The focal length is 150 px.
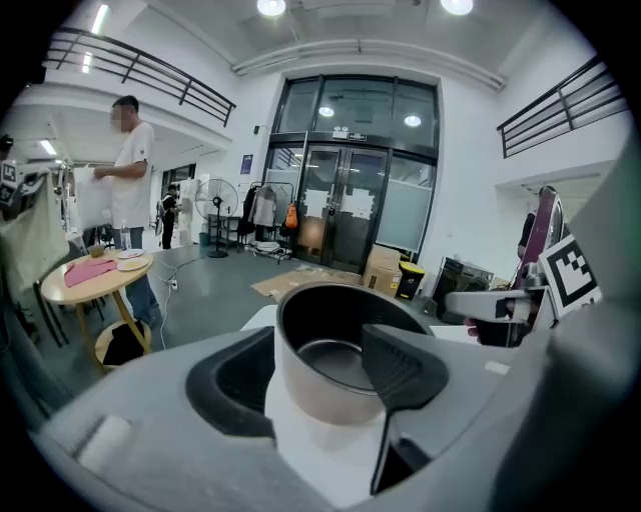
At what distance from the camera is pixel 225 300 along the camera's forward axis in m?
1.439

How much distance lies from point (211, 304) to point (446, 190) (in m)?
3.664

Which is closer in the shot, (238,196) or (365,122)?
(365,122)

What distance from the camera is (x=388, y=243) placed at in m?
2.729

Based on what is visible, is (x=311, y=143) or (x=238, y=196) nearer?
(x=311, y=143)

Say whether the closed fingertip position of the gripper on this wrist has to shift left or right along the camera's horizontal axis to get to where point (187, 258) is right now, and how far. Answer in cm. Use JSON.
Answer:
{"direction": "left", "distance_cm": 234.2}

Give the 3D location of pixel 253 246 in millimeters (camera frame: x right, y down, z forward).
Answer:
(-1382, -160, 3112)

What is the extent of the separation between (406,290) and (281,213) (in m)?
2.730

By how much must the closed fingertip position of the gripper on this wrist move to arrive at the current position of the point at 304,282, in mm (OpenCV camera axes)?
(-203, 375, 2112)

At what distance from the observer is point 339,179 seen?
2704mm

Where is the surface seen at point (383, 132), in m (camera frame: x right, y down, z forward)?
(1.255, -2.351, 2.314)

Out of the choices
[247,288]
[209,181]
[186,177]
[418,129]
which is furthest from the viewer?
[186,177]

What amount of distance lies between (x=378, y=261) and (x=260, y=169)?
3.030 metres

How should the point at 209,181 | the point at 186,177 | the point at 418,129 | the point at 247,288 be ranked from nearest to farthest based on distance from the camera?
the point at 247,288, the point at 418,129, the point at 209,181, the point at 186,177

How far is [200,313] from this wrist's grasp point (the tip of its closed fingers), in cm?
160.0

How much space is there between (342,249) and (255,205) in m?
1.879

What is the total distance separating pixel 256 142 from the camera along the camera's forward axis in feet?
8.778

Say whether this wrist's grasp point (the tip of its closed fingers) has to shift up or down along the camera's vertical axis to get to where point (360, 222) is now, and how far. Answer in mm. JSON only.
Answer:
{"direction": "up", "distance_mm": 652}

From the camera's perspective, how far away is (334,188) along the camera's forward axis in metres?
2.764

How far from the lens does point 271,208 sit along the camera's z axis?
9.473 feet

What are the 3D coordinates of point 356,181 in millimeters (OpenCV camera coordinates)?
(716, -1368, 2639)

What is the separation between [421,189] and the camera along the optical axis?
2.343 m

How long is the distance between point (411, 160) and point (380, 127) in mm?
897

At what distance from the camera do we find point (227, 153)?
2.909 metres

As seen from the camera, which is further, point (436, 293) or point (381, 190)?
point (381, 190)

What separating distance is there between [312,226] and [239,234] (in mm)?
1545

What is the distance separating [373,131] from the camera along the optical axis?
236.3 cm
